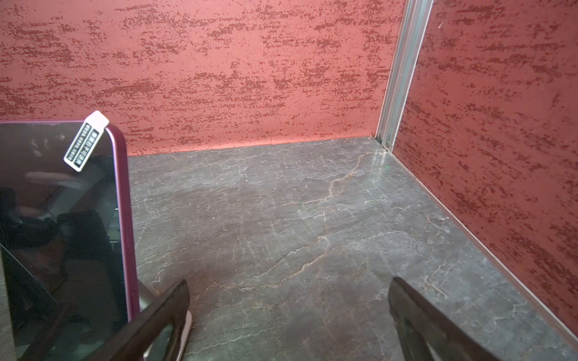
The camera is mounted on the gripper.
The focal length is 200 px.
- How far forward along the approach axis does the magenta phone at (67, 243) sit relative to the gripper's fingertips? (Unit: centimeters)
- 2.1 centimeters.
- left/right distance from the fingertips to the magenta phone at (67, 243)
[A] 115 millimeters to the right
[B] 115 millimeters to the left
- B
